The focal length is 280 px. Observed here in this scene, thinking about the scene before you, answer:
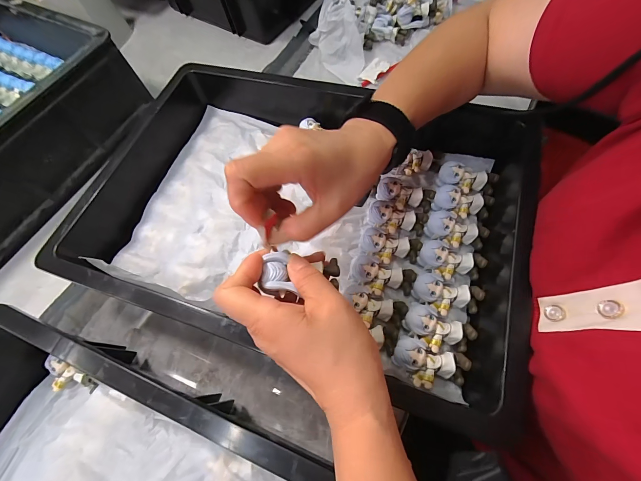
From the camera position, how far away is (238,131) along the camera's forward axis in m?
0.407

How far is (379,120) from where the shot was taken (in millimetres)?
226

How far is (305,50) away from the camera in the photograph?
1.628ft

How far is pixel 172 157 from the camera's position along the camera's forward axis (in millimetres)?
417

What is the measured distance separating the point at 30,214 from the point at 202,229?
26.8cm

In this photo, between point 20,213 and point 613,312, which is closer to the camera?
point 613,312

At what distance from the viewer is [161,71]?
52.3 centimetres

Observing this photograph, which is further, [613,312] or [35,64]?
[35,64]

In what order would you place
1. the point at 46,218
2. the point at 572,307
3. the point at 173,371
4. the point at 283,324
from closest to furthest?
the point at 283,324, the point at 572,307, the point at 173,371, the point at 46,218

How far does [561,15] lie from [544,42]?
1.7 cm

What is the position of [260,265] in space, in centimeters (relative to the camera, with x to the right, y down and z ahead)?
(-4.2, 1.8, 19.8)

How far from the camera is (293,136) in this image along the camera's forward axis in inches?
7.22

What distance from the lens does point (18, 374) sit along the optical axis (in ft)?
0.936

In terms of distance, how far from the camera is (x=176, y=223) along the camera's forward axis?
347 mm

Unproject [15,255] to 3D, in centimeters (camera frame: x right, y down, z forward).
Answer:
(-42.5, 2.1, 39.5)

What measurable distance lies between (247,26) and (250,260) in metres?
0.491

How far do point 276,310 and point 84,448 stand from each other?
24.2 centimetres

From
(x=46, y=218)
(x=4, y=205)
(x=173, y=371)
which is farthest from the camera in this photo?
(x=46, y=218)

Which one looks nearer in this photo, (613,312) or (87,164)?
(613,312)

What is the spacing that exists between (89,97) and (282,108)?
270 mm

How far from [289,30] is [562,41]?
44.6 cm

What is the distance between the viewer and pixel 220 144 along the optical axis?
0.401m

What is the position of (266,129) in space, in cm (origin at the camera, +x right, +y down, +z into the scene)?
(-7.9, -16.1, 41.1)
